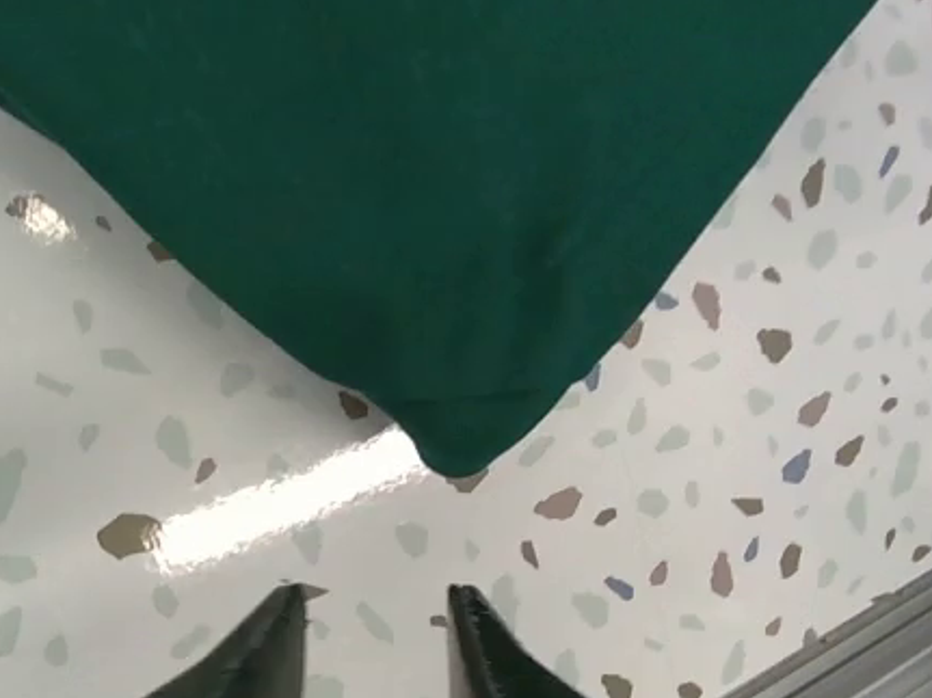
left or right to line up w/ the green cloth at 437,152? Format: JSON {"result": "right"}
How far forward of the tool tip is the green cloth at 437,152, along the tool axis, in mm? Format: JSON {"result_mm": 127}
